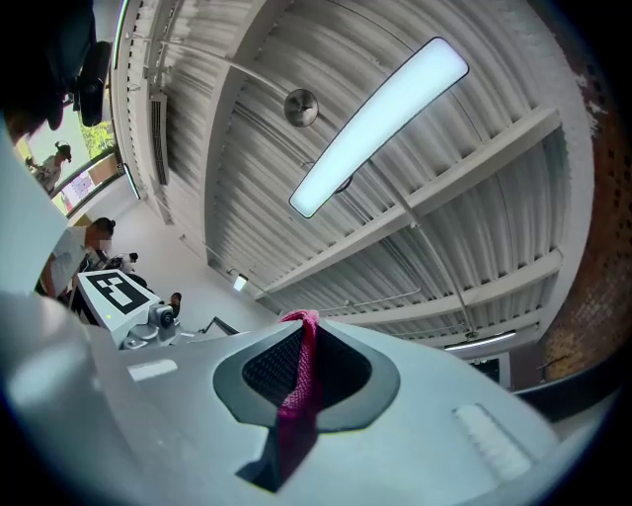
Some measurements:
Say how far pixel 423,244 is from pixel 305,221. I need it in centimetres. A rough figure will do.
118 cm
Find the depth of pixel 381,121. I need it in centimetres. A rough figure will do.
45 cm
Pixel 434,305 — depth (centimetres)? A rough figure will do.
156 cm
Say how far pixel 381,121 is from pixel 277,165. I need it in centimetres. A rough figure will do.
99 cm
